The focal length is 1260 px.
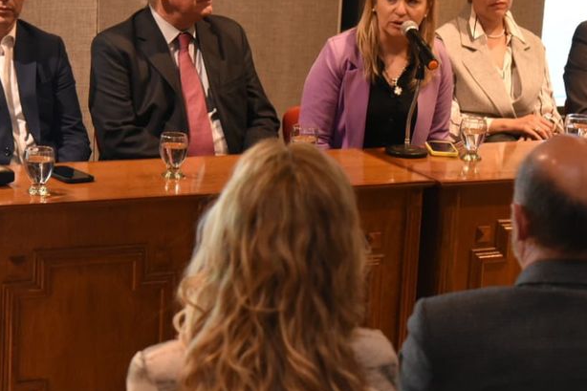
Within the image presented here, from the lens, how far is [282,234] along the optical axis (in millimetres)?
1974

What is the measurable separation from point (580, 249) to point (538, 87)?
2563 millimetres

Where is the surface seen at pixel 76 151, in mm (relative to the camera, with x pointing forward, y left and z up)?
(4207, 726, 147)

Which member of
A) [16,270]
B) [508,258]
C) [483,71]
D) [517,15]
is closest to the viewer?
[16,270]

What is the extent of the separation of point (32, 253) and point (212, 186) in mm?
544

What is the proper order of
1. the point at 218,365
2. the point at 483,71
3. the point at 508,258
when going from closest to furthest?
1. the point at 218,365
2. the point at 508,258
3. the point at 483,71

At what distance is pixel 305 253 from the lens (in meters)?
1.98

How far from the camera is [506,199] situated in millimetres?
3778

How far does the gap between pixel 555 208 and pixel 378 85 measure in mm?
2032

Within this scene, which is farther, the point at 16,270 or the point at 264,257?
the point at 16,270

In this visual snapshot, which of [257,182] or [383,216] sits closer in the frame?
[257,182]

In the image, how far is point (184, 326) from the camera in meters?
2.06

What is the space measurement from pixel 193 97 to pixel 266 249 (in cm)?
235

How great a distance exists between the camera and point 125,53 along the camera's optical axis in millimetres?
4149

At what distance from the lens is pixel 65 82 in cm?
427

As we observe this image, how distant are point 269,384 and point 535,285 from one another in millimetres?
596

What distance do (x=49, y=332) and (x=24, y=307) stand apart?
98 millimetres

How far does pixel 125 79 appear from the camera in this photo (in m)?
4.15

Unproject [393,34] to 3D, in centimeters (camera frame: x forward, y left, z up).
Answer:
(426, -34, 54)

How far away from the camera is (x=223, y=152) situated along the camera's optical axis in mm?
4317

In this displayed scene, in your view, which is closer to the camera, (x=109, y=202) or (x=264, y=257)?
(x=264, y=257)

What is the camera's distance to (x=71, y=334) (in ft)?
10.9

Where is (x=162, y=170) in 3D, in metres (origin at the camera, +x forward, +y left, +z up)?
(3.61, 0.38, 0.07)
